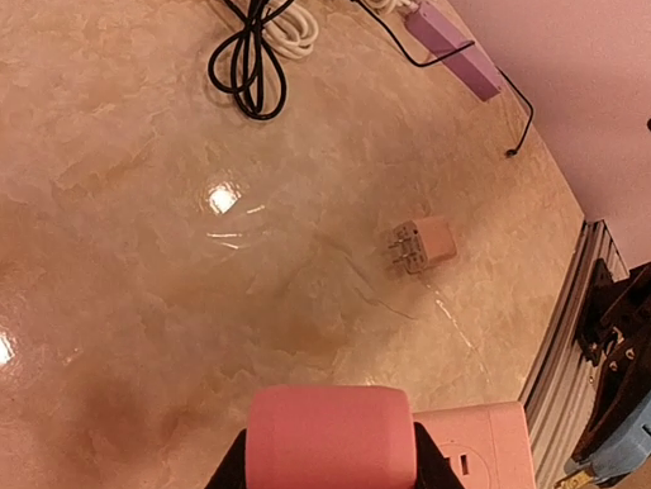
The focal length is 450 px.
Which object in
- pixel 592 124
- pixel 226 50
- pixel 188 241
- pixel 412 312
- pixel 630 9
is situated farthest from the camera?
pixel 592 124

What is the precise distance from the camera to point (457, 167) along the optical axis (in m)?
0.473

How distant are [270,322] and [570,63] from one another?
650 mm

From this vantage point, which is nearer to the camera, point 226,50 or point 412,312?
point 226,50

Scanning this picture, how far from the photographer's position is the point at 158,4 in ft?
1.007

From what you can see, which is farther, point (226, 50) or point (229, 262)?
point (226, 50)

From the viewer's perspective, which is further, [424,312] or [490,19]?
[490,19]

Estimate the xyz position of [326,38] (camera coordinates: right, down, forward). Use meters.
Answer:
(0.001, -0.203, 0.410)

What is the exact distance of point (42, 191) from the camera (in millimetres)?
223

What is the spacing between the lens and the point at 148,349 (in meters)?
0.237

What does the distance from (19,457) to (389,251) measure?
30.6 centimetres

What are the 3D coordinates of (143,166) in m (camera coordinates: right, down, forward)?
(-0.116, -0.049, 0.267)

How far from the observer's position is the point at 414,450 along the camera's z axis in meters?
0.078

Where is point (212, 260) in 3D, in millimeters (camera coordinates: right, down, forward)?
(-72, 10, 277)

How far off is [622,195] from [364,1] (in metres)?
0.559

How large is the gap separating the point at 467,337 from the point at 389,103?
9.54 inches

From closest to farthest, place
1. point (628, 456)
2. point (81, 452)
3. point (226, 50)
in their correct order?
point (628, 456) → point (81, 452) → point (226, 50)

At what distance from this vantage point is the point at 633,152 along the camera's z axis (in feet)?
2.033

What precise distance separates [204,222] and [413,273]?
18.4cm

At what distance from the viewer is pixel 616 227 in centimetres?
70.7

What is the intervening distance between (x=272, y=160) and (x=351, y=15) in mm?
235

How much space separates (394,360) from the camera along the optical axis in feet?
1.108

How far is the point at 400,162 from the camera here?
16.36 inches
